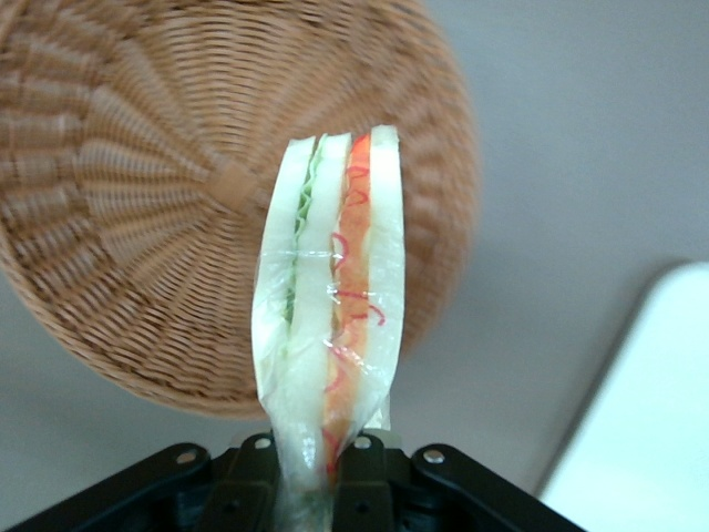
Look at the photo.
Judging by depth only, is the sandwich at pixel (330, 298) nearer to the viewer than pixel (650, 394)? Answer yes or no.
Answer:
yes
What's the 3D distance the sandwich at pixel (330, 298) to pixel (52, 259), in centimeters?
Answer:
Estimated: 24 cm.
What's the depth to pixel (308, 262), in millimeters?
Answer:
Roughly 142 mm.
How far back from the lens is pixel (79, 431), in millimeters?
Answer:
The depth is 356 mm.
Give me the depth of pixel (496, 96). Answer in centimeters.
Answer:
27 cm or so.
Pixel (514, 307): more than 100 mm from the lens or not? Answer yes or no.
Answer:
yes
